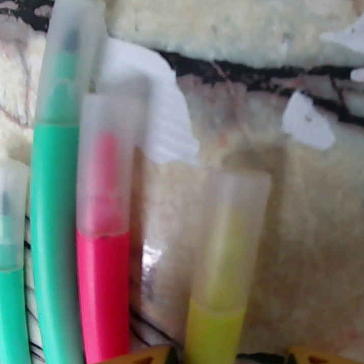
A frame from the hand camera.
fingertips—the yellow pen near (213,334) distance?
1.3 centimeters.

